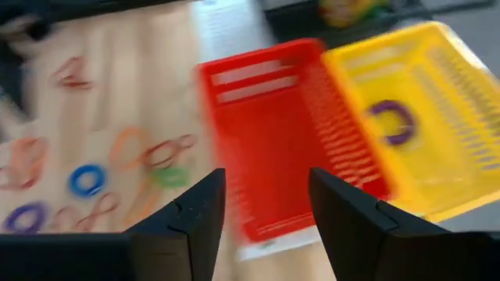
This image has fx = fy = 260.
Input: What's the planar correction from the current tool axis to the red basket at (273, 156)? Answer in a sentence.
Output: The in-plane displacement from the gripper axis to the red basket at (273, 156) amounts to 1.3 cm to the right and 4.5 cm down.
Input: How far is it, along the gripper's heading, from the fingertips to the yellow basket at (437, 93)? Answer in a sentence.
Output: The approach depth from the fingertips to the yellow basket at (437, 93) is about 15.0 cm.
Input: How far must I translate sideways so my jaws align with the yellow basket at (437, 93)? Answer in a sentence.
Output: The left-right offset of the yellow basket at (437, 93) with respect to the end effector is 17.4 cm to the right.
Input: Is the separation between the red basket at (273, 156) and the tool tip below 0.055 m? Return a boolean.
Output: false
